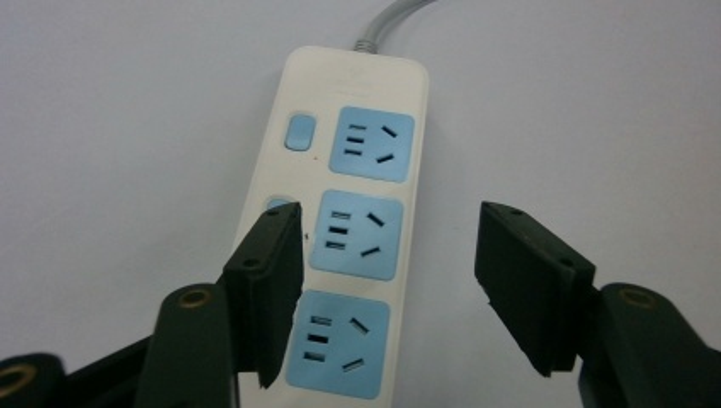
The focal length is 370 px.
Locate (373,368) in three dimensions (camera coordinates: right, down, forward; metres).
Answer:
(0.004, 0.059, 0.132)

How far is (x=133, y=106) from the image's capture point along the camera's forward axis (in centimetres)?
20.4

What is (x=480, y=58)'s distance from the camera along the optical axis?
0.717ft

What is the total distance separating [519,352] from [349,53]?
16.0 centimetres

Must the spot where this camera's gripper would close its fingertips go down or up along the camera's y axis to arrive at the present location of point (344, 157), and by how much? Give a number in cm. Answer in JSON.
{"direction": "up", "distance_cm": 2.8}

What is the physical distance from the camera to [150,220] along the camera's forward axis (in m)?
0.181

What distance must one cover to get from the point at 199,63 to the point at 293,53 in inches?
2.77

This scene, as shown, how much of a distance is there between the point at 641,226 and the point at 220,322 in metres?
0.206

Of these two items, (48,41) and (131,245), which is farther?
(48,41)

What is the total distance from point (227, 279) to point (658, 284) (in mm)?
199

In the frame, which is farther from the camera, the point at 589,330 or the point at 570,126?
the point at 570,126

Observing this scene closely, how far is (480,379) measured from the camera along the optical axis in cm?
15.9

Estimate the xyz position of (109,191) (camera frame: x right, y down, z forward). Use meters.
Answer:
(-0.128, -0.007, 0.186)

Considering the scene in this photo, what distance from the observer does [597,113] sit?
0.207 metres

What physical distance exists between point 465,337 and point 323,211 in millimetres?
85

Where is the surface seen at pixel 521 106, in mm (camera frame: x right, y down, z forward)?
(90, -55, 207)

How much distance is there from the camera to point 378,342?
0.444 ft

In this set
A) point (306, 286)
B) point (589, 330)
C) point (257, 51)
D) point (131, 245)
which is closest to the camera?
point (589, 330)

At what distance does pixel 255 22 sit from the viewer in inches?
8.89

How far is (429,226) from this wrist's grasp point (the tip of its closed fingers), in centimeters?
7.3

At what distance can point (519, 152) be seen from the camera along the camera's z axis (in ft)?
0.647

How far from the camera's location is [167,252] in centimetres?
17.6

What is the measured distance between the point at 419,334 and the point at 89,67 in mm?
235

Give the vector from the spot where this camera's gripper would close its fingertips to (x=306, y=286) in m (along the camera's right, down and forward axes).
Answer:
(-0.030, 0.024, 0.029)

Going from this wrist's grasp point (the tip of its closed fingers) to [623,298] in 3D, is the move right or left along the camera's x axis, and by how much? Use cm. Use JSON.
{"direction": "right", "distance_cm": 3.8}

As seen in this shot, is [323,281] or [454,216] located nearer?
[323,281]

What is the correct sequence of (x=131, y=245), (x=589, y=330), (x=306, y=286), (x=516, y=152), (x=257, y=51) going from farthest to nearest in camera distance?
(x=257, y=51)
(x=516, y=152)
(x=131, y=245)
(x=306, y=286)
(x=589, y=330)
